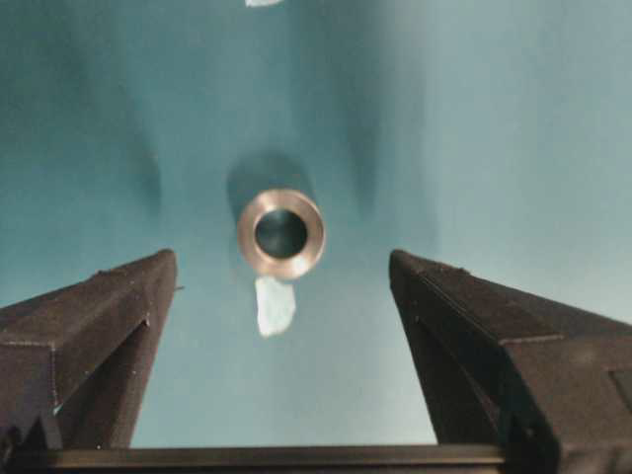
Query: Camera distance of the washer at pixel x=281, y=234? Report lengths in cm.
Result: 17.4cm
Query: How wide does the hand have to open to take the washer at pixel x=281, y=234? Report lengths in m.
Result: 0.023m
